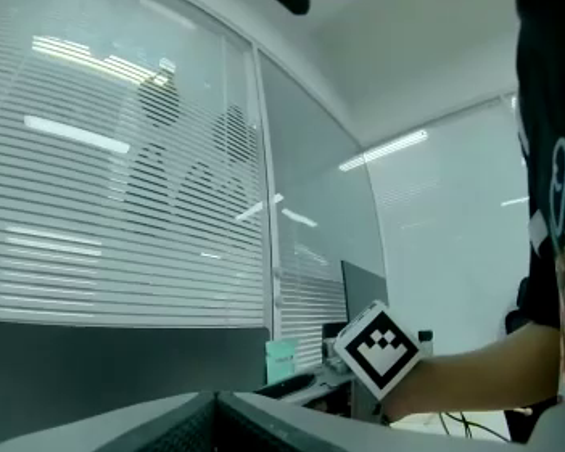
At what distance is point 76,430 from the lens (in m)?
0.040

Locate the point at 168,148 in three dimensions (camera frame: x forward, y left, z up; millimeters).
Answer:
(614, 296, 223)

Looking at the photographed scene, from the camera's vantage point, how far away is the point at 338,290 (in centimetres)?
111.9

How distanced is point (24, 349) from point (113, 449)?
15.13 inches

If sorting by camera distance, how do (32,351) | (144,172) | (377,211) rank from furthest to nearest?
1. (377,211)
2. (144,172)
3. (32,351)

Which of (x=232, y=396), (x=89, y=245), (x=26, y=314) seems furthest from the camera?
(x=89, y=245)

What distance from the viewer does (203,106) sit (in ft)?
2.570

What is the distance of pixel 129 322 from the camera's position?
15.53 inches

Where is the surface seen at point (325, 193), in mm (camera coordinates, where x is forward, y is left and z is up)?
(1264, -215, 159)

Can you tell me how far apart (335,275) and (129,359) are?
3.103 ft

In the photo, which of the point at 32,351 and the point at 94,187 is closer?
the point at 32,351

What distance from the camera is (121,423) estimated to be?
5.1cm

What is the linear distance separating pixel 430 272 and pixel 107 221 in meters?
1.829

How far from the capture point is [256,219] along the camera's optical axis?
0.804m

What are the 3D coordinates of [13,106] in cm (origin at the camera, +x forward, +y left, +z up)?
(31.4, 54.1, 31.0)

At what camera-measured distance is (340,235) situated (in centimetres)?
127.3

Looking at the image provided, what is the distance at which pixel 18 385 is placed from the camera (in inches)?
6.54

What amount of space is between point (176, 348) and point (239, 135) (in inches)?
28.99

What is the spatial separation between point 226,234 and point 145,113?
41.1cm

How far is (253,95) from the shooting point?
1.039 m

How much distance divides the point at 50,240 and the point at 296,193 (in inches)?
34.52

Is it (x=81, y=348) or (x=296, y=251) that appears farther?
(x=296, y=251)

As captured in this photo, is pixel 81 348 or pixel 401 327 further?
pixel 81 348
